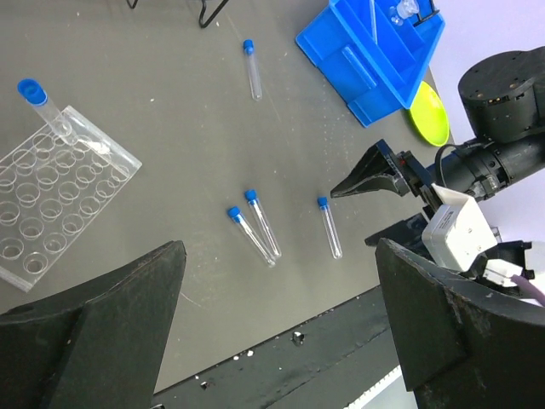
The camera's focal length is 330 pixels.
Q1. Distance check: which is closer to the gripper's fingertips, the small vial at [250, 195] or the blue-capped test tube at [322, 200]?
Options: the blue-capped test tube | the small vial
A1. the small vial

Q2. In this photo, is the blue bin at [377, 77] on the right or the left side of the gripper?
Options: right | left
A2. right

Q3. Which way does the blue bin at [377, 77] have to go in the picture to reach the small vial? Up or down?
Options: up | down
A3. down

